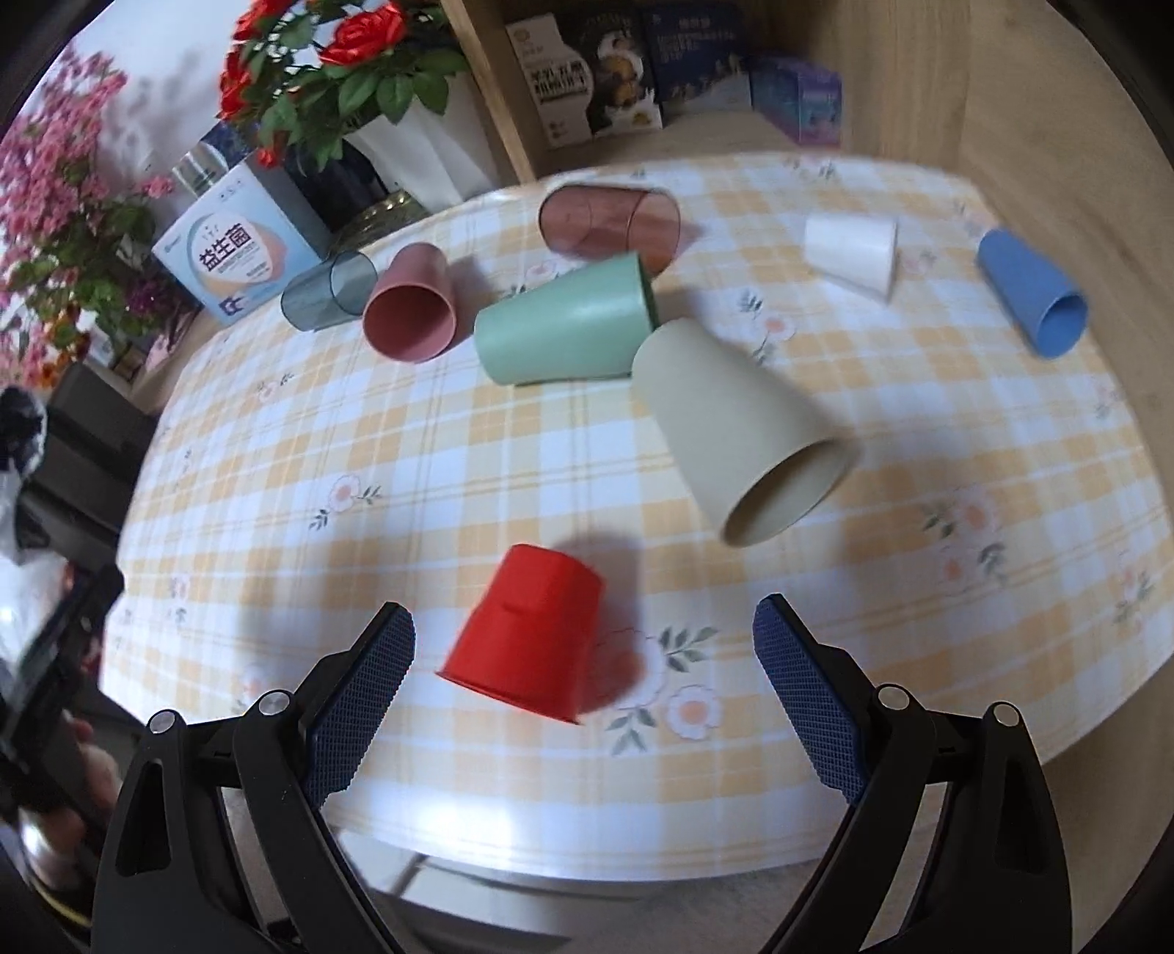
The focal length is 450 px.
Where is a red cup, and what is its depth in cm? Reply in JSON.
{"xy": [523, 647], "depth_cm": 16.3}
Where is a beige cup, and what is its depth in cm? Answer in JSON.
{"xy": [760, 455], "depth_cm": 16.1}
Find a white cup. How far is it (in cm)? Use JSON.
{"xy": [853, 249], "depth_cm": 23.3}
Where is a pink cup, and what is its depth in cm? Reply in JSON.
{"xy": [409, 316], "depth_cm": 33.8}
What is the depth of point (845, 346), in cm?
25.0
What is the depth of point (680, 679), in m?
0.195
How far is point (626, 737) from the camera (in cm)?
18.9
